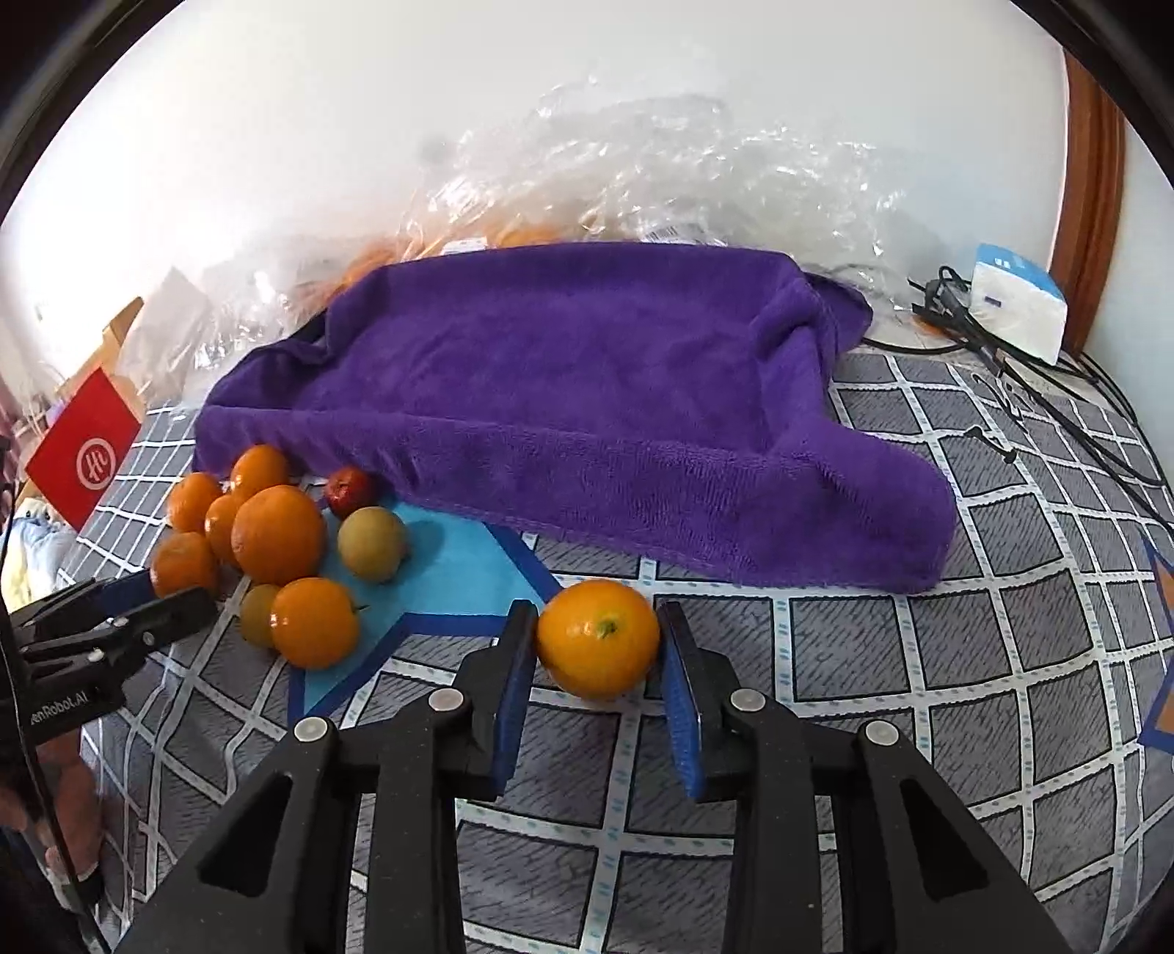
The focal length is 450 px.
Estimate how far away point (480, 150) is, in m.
0.31
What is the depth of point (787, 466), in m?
0.12
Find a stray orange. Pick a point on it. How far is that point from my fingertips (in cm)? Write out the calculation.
Where the fingertips would meet: pixel (600, 623), depth: about 12.9 cm
Stray orange: pixel (599, 638), depth: about 10.0 cm
Ahead = object depth - fingertip depth = 10.0 - 12.9 = -2.9 cm
Right of the fingertips: about -0.1 cm
Down from the fingertips: about -0.5 cm
Straight-line distance = sqrt(ahead^2 + right^2 + down^2) = sqrt((-2.9)^2 + (-0.1)^2 + (-0.5)^2) = 2.9 cm
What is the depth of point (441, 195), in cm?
33.9
